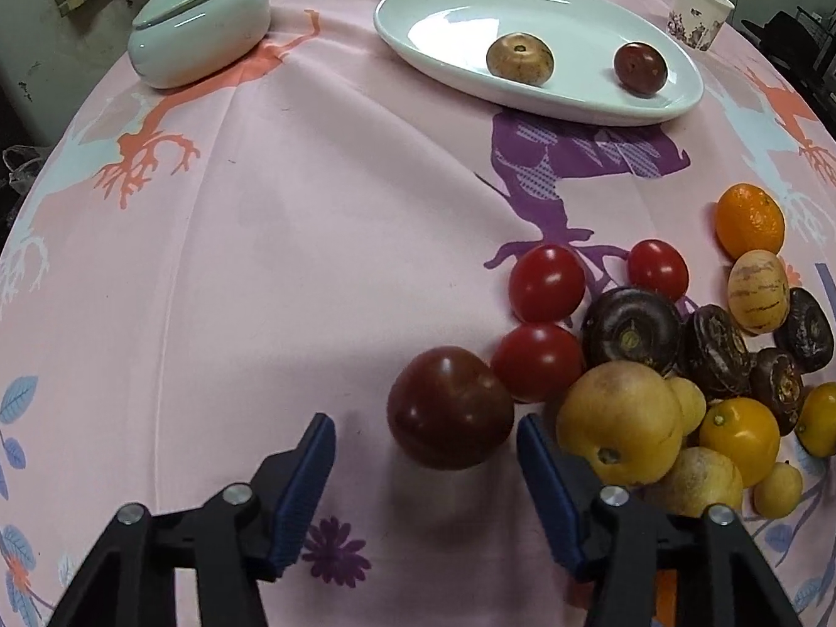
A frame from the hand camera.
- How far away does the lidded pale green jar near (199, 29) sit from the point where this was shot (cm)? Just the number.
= 20.0
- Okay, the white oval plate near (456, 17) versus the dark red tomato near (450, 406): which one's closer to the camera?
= dark red tomato
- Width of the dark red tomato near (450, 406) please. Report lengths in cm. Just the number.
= 3.8
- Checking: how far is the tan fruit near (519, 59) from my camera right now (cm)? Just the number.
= 18.4
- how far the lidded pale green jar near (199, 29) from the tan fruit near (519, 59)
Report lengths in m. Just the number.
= 0.247
